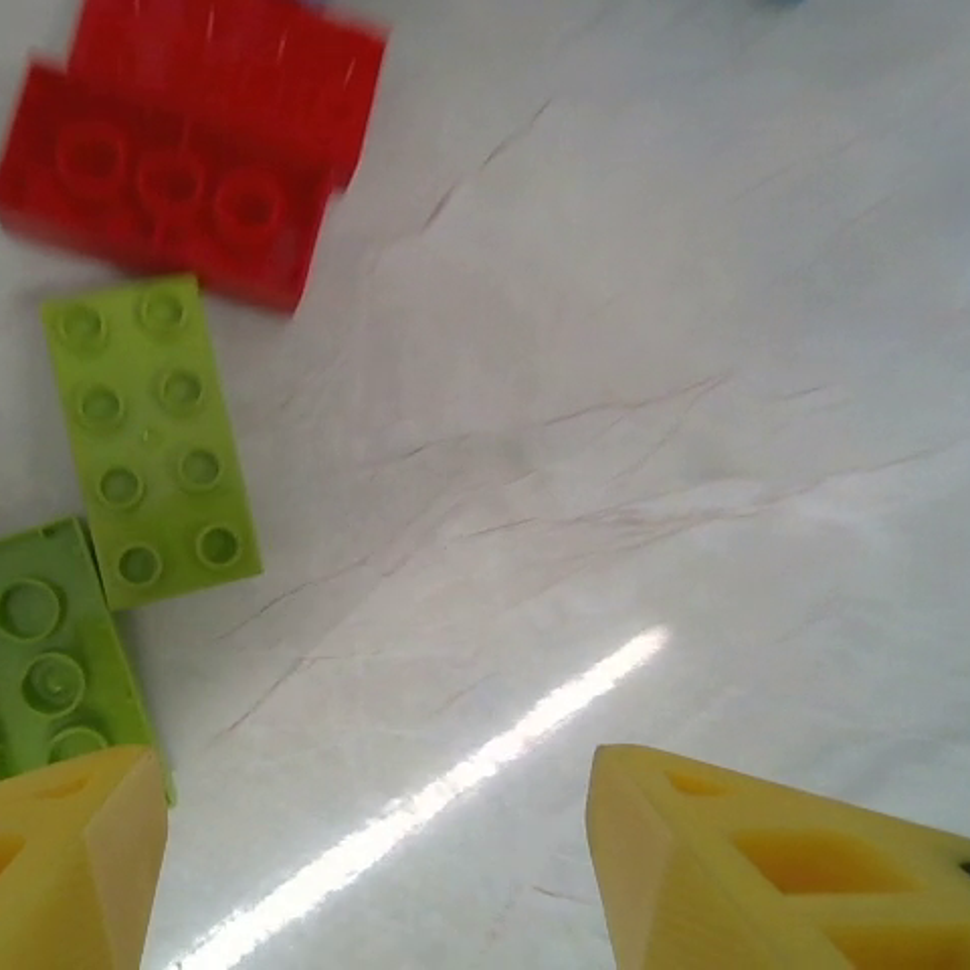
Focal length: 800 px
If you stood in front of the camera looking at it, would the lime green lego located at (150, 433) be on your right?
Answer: Yes
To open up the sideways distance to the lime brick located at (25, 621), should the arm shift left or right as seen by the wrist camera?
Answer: Right
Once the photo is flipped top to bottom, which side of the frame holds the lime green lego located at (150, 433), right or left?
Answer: Left
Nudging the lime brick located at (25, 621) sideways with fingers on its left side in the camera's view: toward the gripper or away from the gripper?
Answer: Toward the gripper
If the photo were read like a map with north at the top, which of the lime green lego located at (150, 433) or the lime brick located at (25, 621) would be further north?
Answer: The lime green lego
